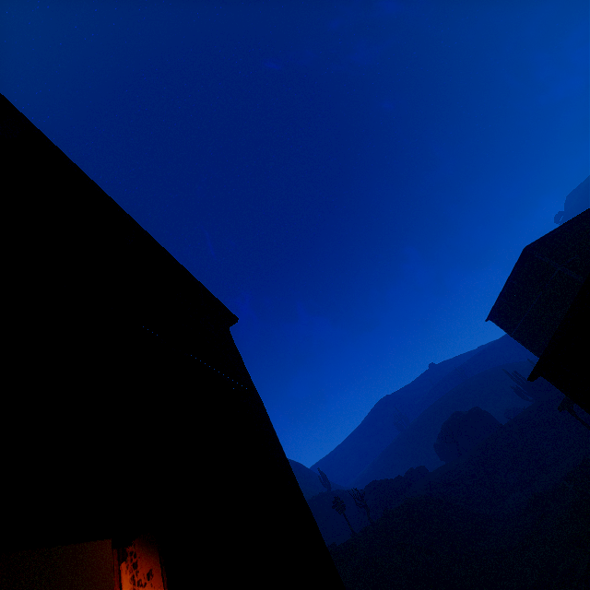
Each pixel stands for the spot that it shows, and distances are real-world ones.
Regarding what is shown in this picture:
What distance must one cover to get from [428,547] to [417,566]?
234 cm

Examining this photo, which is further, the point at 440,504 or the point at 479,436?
the point at 479,436

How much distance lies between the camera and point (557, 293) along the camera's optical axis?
18.6 m

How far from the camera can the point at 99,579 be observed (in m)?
4.64

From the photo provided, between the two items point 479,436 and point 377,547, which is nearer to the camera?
point 377,547

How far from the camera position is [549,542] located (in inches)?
606

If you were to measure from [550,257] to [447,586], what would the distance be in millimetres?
20906

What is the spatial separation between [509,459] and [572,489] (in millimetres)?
16920

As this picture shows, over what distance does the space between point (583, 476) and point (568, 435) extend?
1468 cm

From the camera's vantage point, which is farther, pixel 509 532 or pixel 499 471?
pixel 499 471

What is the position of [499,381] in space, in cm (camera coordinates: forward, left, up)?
(6562, -4542, -1917)

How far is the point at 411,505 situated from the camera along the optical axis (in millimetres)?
27266

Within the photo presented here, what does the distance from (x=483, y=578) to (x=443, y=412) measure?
186ft

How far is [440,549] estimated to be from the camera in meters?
20.7

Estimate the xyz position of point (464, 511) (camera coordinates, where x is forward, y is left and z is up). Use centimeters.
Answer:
(2583, -1481, -1893)

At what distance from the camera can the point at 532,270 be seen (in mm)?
19359

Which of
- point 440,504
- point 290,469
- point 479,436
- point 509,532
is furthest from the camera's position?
point 479,436

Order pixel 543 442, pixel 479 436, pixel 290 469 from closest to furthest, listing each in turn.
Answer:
1. pixel 290 469
2. pixel 543 442
3. pixel 479 436

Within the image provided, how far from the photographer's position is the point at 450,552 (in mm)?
20375

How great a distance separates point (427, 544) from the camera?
21234 mm

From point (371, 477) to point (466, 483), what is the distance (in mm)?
50966

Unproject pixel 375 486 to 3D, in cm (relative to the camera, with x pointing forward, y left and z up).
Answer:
(4112, -1125, -2667)

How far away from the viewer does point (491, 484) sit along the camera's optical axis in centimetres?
3219
